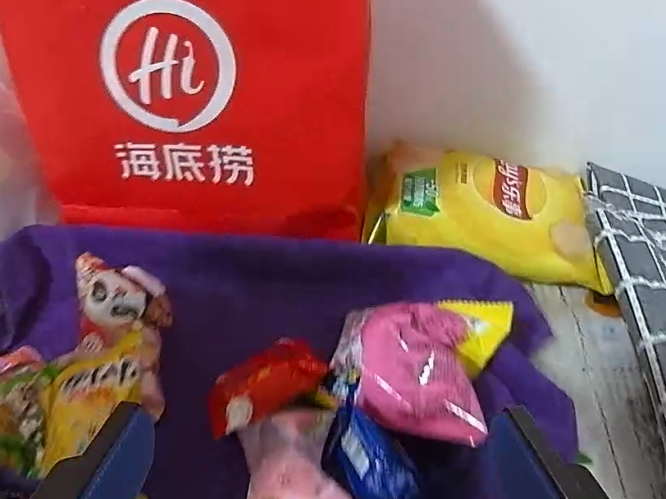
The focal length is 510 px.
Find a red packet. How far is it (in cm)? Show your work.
Pixel: (267, 383)
Endpoints: (210, 417), (316, 354)
Apparent span = √((316 - 210)² + (417 - 354)²) = 123 px
True span ≈ 6.4 cm
Distance = focal length × true span / apparent span = 510 × 6.4 / 123 = 26.5 cm
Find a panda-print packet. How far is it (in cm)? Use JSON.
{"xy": [120, 297], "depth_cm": 26.2}
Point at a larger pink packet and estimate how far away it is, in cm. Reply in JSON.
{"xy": [415, 375], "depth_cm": 22.8}
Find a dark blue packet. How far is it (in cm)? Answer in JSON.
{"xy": [378, 457], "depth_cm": 21.3}
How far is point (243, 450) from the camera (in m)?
0.26
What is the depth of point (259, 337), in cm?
31.4
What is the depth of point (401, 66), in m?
0.37
